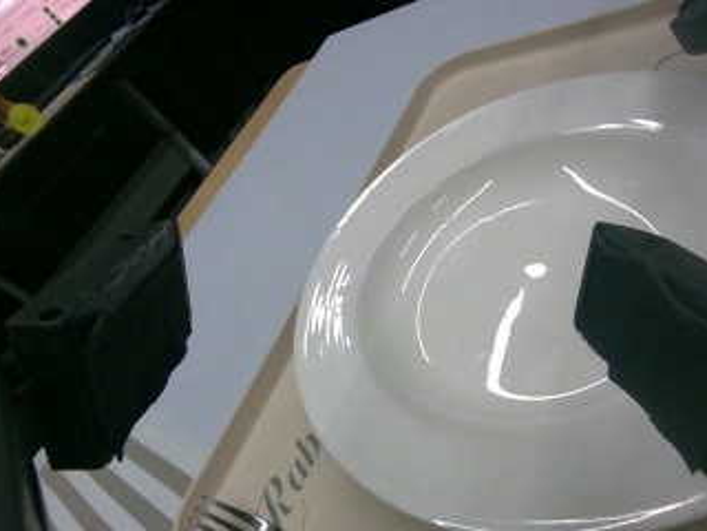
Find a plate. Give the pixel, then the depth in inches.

[544, 222], 9.4 inches

